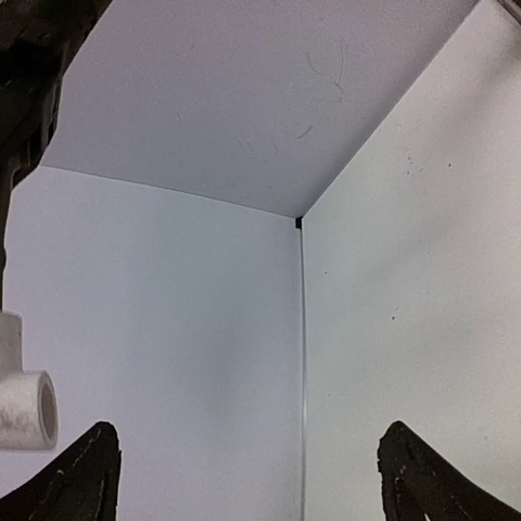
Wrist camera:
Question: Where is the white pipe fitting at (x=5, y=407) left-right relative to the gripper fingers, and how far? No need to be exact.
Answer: Roughly 9 centimeters left.

